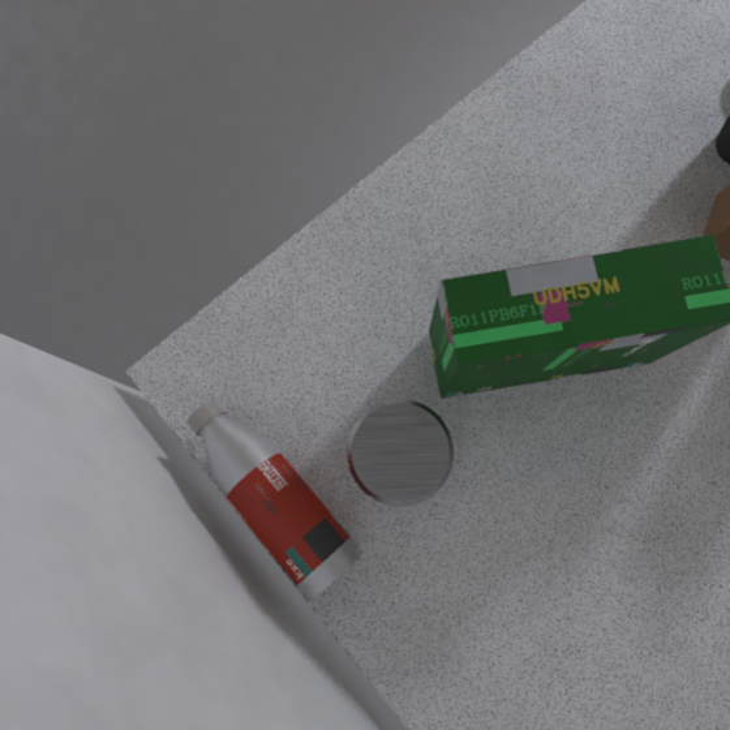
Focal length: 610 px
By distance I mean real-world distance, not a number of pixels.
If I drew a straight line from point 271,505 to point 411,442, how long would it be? 5 inches
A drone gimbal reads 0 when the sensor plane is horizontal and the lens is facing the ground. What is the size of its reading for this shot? 12°
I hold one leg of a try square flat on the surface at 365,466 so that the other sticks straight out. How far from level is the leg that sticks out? 90°
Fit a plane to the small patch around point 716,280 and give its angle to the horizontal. 0°
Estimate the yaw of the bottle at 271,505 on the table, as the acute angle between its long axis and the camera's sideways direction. 49°
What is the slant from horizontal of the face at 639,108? 0°
